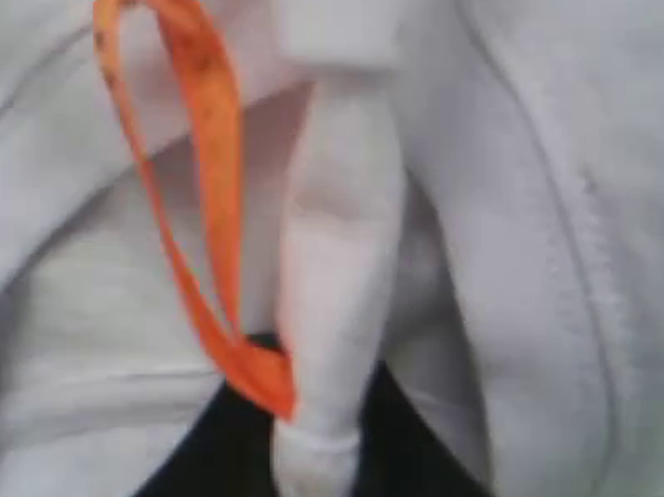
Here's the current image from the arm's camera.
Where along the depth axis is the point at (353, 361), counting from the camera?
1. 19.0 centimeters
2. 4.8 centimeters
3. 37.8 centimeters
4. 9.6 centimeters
4
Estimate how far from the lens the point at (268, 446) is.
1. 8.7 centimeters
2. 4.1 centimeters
1
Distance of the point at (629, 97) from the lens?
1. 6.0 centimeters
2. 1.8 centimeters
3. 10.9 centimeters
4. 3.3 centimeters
3
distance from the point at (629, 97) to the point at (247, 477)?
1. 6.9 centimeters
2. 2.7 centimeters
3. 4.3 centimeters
1
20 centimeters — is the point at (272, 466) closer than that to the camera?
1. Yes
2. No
1
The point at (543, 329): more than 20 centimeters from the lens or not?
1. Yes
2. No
2
